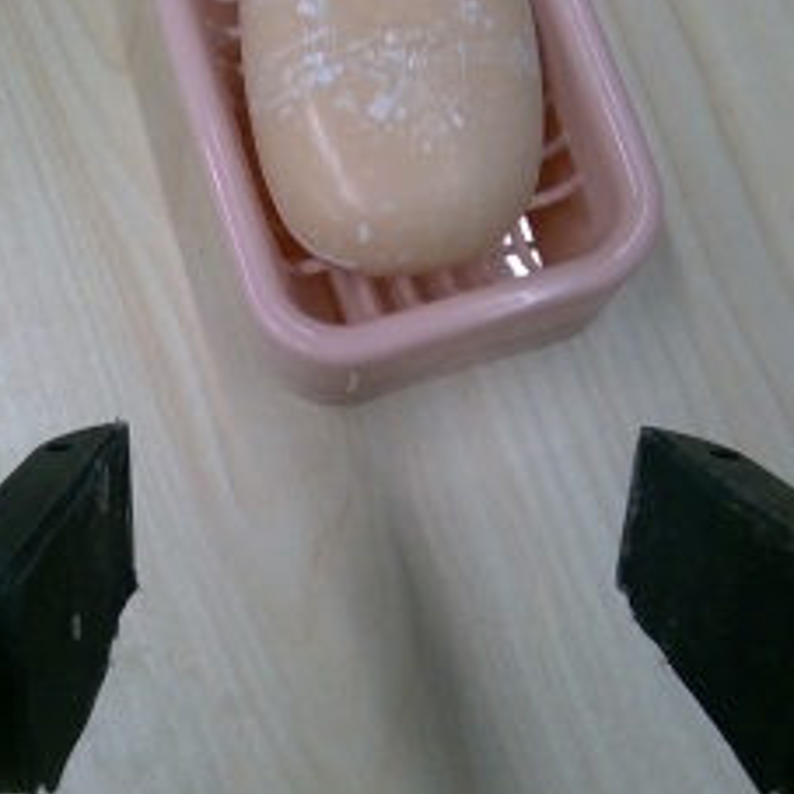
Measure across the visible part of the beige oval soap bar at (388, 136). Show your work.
Actual span ≈ 5.3 cm
Opposite edges: (257, 136), (540, 136)
Span in the image = 540 − 257 = 283 px
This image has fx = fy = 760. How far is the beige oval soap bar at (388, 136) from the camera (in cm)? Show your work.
Depth = focal length × actual span ÷ span in the image = 760 × 5.3 ÷ 283 = 14.2 cm
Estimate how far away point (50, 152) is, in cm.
18.8
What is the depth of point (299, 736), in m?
0.166
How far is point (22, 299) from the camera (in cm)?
18.2
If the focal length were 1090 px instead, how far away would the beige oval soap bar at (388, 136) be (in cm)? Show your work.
Depth = focal length × actual span ÷ span in the image = 1090 × 5.3 ÷ 283 = 20.4 cm
